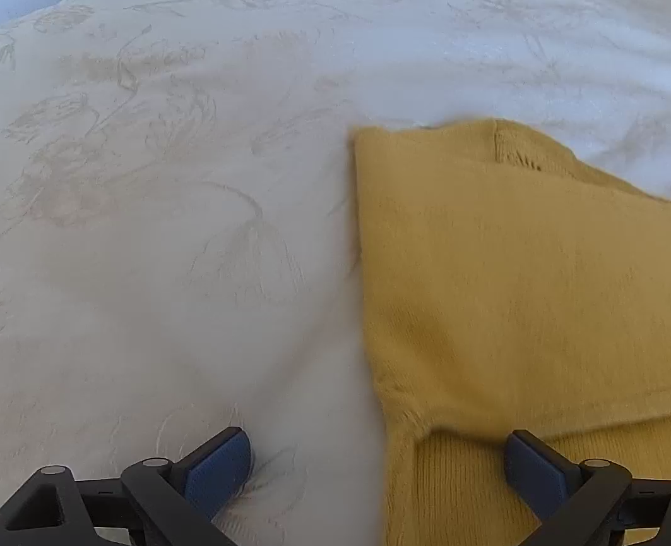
Prompt: Using depth, how far is the mustard-yellow knit sweater at (571, 301) from the white bedspread at (132, 192)?
Response: 199 millimetres

Prompt: Need depth of the mustard-yellow knit sweater at (571, 301) from the camera.
Response: 172 millimetres

Prompt: Depth reading at the white bedspread at (132, 192)?
Response: 204 millimetres

